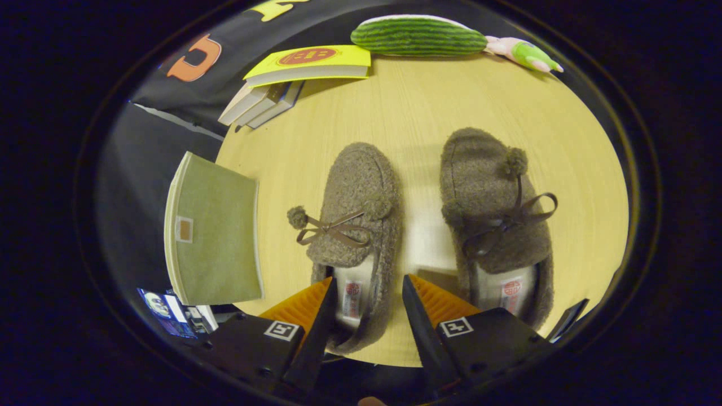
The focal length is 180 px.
Depth-wise, how much farther is pixel (x=332, y=99) than the olive-green fabric storage box seen at (x=217, y=231), in inches? Leave out the unit. Answer: 2.9
Depth-wise, how much farther is pixel (x=375, y=80) than pixel (x=449, y=273), in inches? Leave out the unit. Answer: 4.4
Depth-wise, how much farther is pixel (x=317, y=83) than pixel (x=381, y=114), in inches? Leave out the unit. Answer: 4.4
Depth-wise, how much farther is pixel (x=433, y=132) than pixel (x=454, y=334), in inches? Leave out the unit. Answer: 5.7
Please estimate how far the olive-green fabric storage box seen at (x=217, y=231) lies from pixel (x=433, y=132). [inches] Leave out the unit. Answer: 14.2
